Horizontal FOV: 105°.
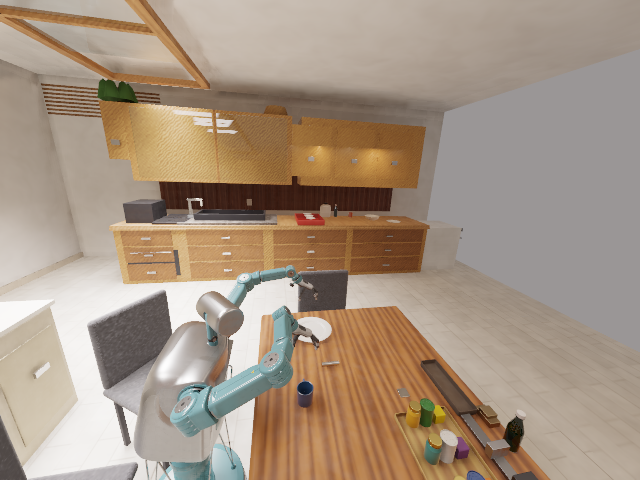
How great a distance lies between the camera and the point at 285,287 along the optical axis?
12.748 feet

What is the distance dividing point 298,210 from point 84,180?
3.94 m

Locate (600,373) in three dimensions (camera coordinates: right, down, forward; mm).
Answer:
(2771, 1319, 2413)

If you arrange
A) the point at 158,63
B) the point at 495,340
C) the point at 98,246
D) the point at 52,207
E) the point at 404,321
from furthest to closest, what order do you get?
the point at 98,246 > the point at 52,207 > the point at 158,63 > the point at 495,340 > the point at 404,321

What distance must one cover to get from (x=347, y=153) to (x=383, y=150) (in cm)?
65.3

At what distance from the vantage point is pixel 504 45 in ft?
8.22

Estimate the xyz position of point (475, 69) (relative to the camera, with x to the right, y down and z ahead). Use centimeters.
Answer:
(197.3, -216.3, 309.9)

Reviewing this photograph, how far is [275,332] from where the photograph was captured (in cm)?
96.3

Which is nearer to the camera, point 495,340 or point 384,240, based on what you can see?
point 495,340

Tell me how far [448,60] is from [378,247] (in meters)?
2.74

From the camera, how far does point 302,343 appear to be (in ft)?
5.14

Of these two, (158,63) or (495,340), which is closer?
(495,340)

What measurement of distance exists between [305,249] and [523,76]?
3.87 meters

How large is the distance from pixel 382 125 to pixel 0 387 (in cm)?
487.2

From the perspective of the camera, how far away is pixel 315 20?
221.6cm

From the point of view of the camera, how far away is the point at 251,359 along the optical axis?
2408 mm

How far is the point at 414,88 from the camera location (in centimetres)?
388.6

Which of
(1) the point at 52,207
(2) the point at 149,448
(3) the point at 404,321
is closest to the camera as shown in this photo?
(2) the point at 149,448

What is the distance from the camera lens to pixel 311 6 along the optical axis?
202.7 cm

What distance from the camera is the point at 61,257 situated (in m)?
4.32

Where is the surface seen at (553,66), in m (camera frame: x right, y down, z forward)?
(2.799, -2.079, 2.928)

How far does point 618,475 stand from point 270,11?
4257mm

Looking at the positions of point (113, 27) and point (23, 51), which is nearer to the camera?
point (113, 27)
